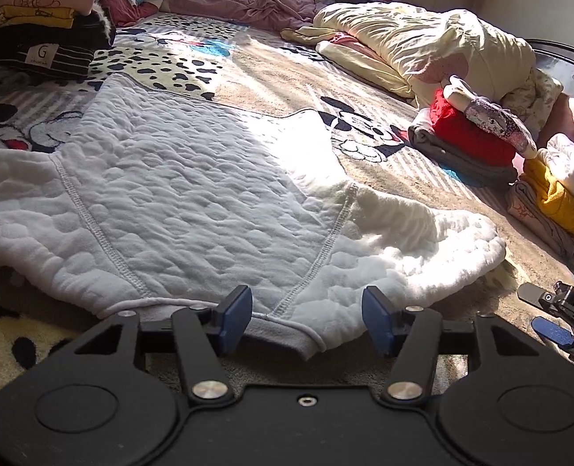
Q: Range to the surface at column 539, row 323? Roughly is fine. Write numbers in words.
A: Twenty-seven centimetres
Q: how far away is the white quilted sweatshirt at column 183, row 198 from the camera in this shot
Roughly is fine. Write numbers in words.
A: Twenty-five centimetres
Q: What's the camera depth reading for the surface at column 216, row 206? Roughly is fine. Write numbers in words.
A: Twenty-six centimetres
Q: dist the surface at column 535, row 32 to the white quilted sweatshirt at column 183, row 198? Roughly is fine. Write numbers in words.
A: One hundred seventy-one centimetres
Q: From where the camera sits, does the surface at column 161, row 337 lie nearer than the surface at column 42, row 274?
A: Yep
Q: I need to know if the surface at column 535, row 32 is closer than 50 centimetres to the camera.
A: Nope
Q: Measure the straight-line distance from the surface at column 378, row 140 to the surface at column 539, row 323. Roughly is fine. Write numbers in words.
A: Thirty-eight centimetres
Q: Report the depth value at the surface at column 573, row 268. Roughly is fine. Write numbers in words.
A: Forty-three centimetres
